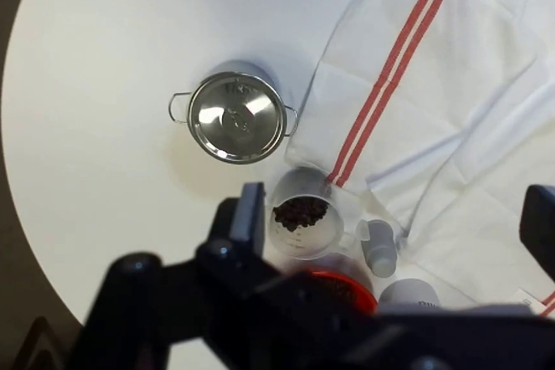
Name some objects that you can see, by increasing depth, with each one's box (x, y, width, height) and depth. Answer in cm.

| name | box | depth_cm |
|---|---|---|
| silver metal pot | [169, 60, 129, 104] | 48.2 |
| gray plastic bottle | [361, 220, 36, 58] | 56.1 |
| clear plastic measuring cup | [267, 168, 77, 92] | 57.6 |
| gray plastic bottle | [379, 278, 61, 30] | 62.5 |

